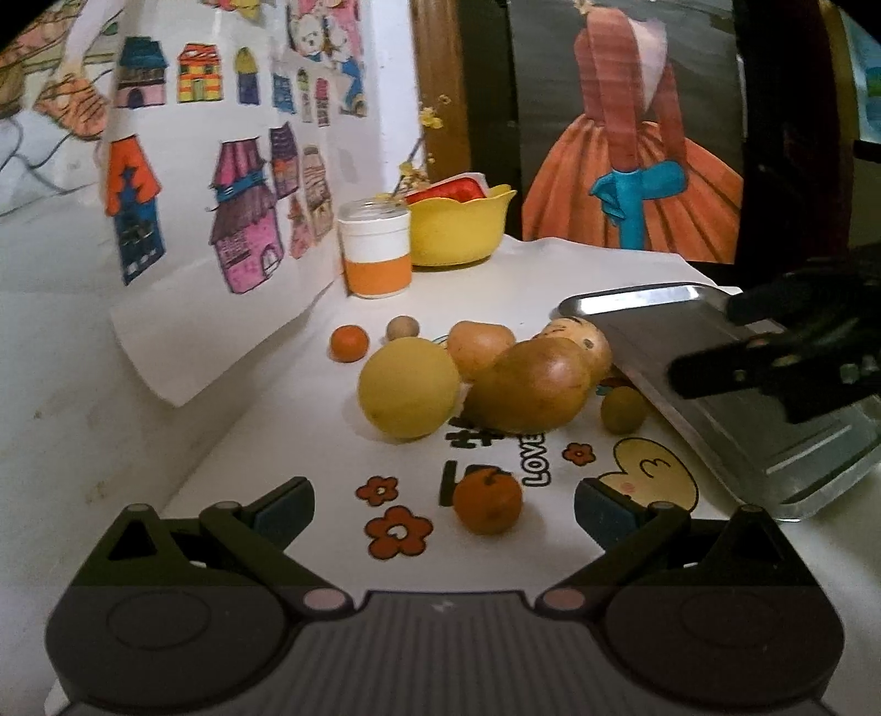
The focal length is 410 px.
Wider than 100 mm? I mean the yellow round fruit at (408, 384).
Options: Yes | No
No
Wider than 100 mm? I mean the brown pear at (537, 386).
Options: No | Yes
No
